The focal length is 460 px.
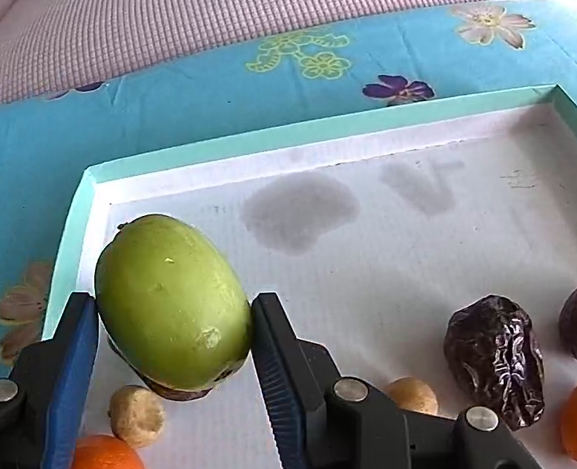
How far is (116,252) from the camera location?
0.363 feet

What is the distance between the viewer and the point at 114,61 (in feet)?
1.27

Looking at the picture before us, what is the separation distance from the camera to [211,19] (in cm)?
38.9

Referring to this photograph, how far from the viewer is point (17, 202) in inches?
10.60

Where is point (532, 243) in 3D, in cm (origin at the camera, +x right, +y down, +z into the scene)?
(13.0, 0.8, 21.4)

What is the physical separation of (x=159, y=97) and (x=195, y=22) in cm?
12.4

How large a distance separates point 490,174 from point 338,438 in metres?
0.21

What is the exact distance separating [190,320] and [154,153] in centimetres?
15.4

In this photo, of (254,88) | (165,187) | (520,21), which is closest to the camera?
(165,187)

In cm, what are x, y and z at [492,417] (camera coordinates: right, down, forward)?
(4.2, 3.5, 7.8)

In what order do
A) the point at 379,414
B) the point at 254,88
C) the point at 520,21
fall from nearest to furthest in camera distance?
the point at 379,414 < the point at 254,88 < the point at 520,21

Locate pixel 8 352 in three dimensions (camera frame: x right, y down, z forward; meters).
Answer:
(-0.145, 0.068, 0.205)

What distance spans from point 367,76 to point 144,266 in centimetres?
24.7

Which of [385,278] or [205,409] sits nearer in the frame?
[205,409]

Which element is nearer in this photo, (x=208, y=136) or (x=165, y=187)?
(x=165, y=187)

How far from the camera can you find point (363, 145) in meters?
0.25

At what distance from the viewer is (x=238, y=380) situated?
0.624 feet

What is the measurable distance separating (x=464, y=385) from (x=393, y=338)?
0.04m

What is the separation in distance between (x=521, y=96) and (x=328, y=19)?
211mm

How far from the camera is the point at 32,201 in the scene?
269 mm

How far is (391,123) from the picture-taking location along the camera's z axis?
0.800 feet

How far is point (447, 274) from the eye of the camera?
21.1cm

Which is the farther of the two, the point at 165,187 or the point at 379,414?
the point at 165,187
